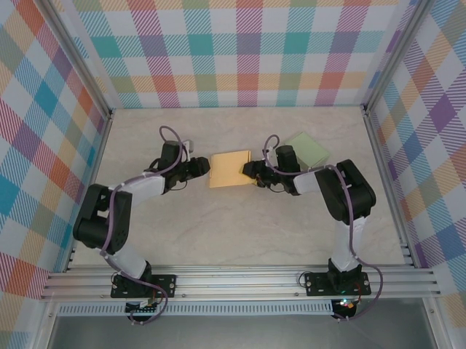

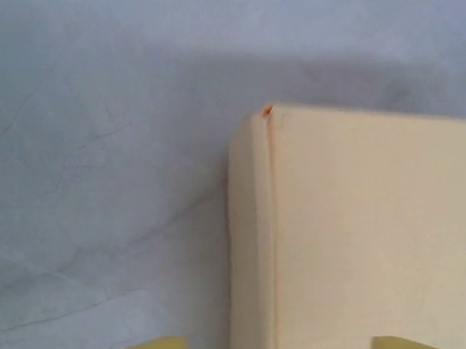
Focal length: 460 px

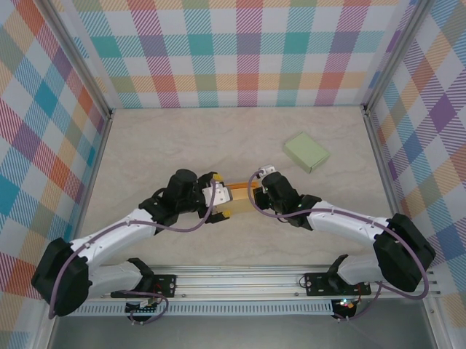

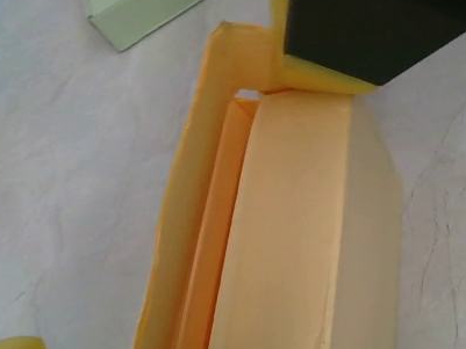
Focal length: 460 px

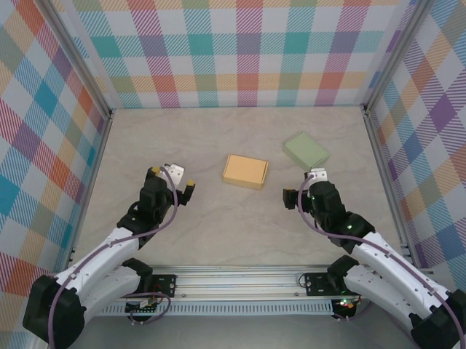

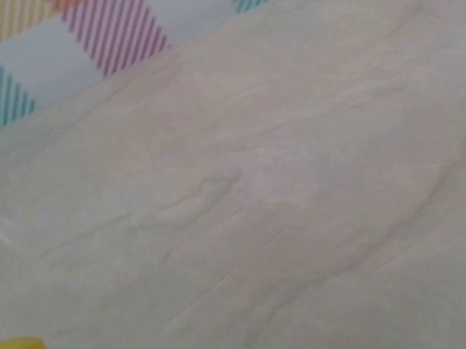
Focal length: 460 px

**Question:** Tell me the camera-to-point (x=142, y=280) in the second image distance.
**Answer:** about 16.0 centimeters

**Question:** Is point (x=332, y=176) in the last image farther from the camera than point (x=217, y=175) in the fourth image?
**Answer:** yes

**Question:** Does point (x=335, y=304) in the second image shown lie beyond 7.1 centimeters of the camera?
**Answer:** yes

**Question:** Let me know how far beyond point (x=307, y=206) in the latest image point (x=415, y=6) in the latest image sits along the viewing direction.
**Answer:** about 9.5 centimeters

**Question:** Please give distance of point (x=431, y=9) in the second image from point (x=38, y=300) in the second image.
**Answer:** about 27.5 centimeters

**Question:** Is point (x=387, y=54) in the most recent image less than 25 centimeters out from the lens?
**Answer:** no

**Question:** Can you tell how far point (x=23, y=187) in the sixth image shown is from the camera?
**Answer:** about 46.4 centimeters

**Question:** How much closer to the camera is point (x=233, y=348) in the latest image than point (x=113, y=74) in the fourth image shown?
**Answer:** 14.6 centimeters

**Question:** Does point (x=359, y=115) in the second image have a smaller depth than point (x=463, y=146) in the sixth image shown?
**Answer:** yes

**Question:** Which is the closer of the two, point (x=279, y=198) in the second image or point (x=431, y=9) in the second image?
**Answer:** point (x=279, y=198) in the second image

